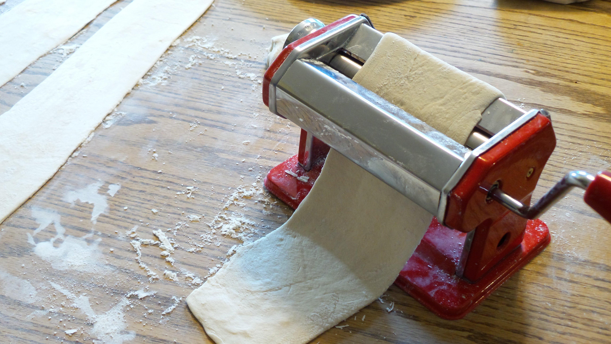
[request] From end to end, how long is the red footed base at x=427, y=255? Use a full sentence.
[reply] The estimated length of the red footed base at x=427, y=255 is 22.2cm.
